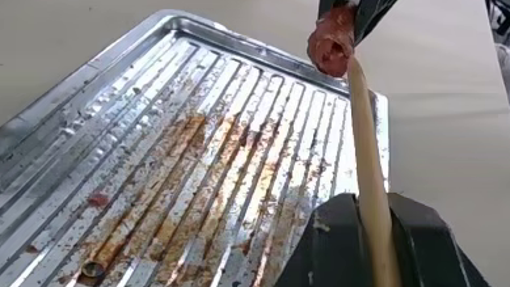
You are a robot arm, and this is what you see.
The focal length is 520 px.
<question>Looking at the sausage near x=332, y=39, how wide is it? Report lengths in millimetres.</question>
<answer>16 mm</answer>
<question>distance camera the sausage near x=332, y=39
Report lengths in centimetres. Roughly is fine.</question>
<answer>18 cm</answer>
